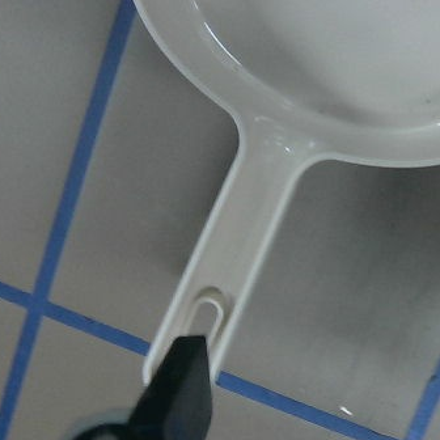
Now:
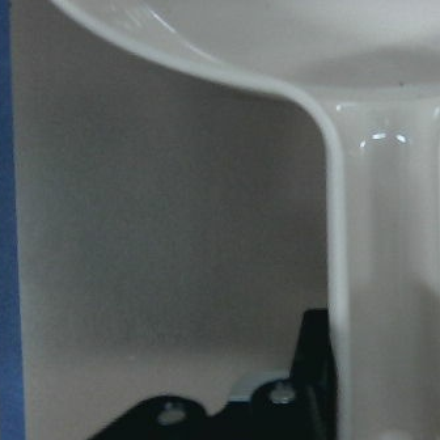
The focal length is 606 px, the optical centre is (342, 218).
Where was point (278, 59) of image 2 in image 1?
[311, 119]
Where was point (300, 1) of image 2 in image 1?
[338, 91]
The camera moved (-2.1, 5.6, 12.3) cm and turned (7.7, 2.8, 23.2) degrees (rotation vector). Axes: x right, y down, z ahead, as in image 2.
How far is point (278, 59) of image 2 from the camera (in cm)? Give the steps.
In image 1: (311, 119)
Lens distortion: small
With the camera's turn undone = (311, 119) rotated by (-7.7, -2.8, -23.2) degrees = (262, 225)
Disparity in y = 225 - 59 = 166 px
Pixels from centre = 225 - 218 = 7 px
Depth = (focal length × move down - pixels from centre × move ahead) / disparity = (606 × 5.6 - 7 × 12.3) / 166 = (3393.6 - 86.1) / 166 = 3307.5 / 166 = 19.9 cm
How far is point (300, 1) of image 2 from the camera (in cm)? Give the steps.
In image 1: (338, 91)
Lens distortion: small
With the camera's turn undone = (338, 91) rotated by (-7.7, -2.8, -23.2) degrees = (277, 189)
Disparity in y = 189 - 1 = 188 px
Pixels from centre = 189 - 218 = -29 px
Depth = (focal length × move down - pixels from centre × move ahead) / disparity = (606 × 5.6 - (-29) × 12.3) / 188 = (3393.6 - (-356.7)) / 188 = 3750.3 / 188 = 19.9 cm
